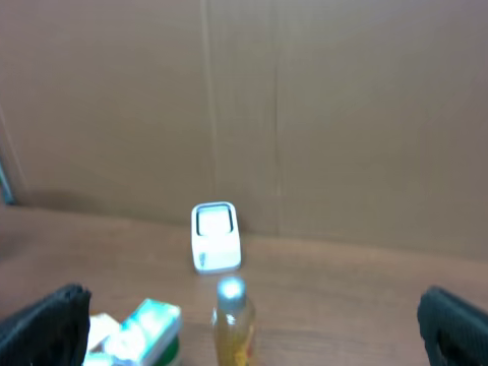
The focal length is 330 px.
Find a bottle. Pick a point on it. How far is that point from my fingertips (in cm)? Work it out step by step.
Where the fingertips would meet: at (261, 302), depth: about 9.5 cm
Bottle: at (235, 313), depth: about 34.3 cm
Forward = object depth - fingertip depth = 34.3 - 9.5 = 24.8 cm
Right of the fingertips: about -2.8 cm
Down from the fingertips: about 10.3 cm
Distance = sqrt(forward^2 + right^2 + down^2) = sqrt(24.8^2 + (-2.8)^2 + 10.3^2) = 27.0 cm
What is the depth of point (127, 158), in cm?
80.9
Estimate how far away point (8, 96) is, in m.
0.869
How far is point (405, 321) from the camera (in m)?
0.498
